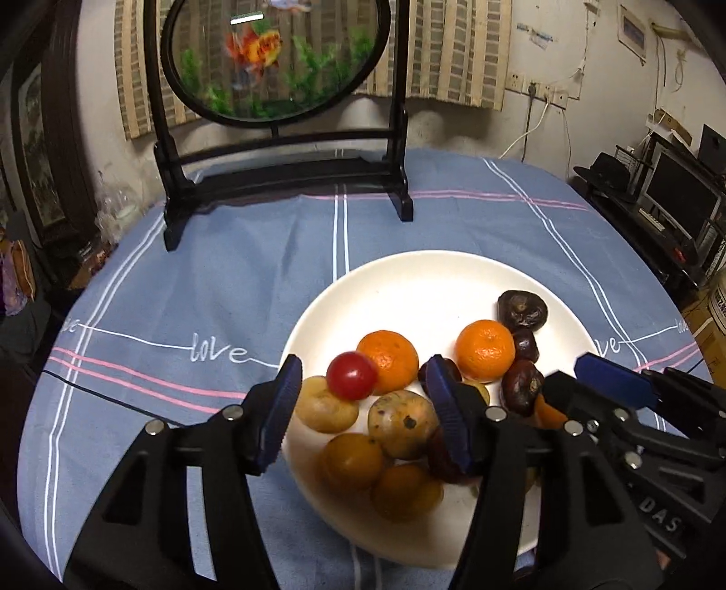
Query: What's the camera's distance to the spot at (150,341)? (Unit: centimeters)
Result: 21.3
Query: Find the white plate and give the pixel.
Result: (409,291)
Query: Does the camera see the spot at (397,340) at a greater distance than the yellowish fruit at (325,405)? (yes/no)
Result: yes
Query: Find a red tomato and give the pixel.
Result: (352,376)
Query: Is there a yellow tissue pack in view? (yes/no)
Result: no
Query: Locate the black-framed round goldfish screen and estimate the distance from the camera (centimeters).
Result: (272,59), 25.2 cm
